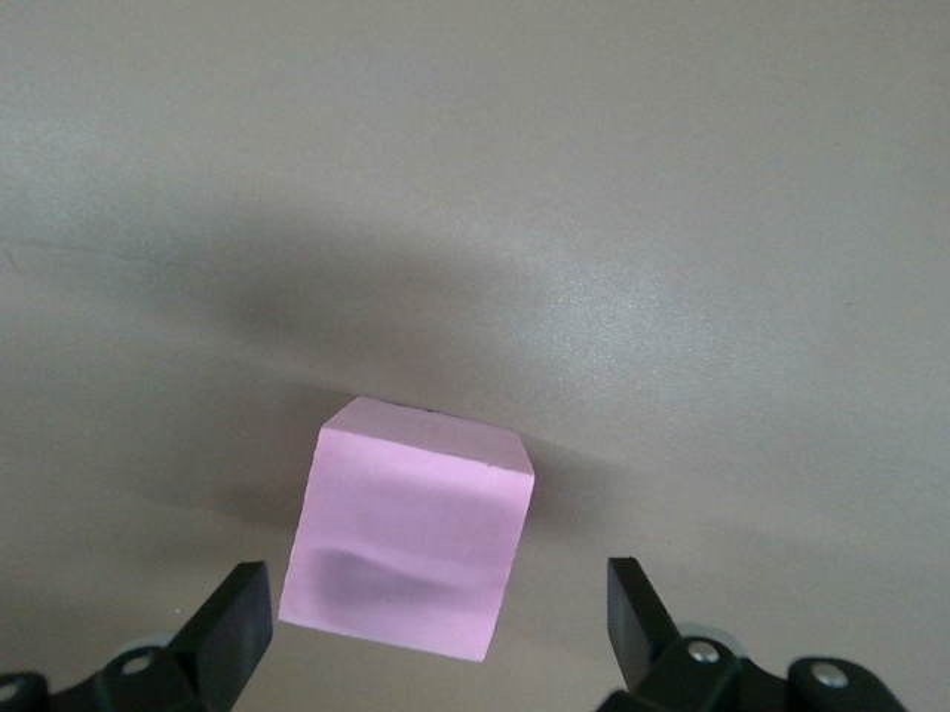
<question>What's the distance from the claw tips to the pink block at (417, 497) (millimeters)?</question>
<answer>21 millimeters</answer>
